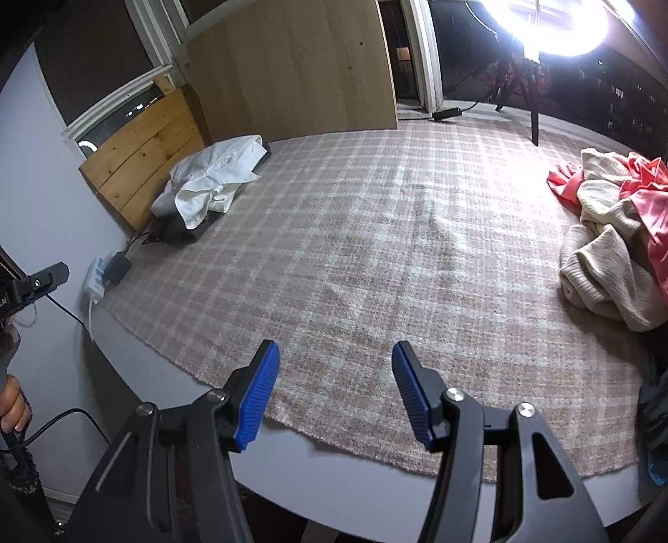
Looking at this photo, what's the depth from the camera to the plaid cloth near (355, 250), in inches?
~12.1 inches.
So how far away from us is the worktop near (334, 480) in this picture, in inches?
~6.6 inches.
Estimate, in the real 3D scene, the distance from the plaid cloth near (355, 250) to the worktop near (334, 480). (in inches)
~9.8 inches.
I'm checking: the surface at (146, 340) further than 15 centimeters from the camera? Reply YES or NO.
YES.
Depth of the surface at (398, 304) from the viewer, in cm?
~25.3 centimeters.
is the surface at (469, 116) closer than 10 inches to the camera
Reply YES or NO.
NO.
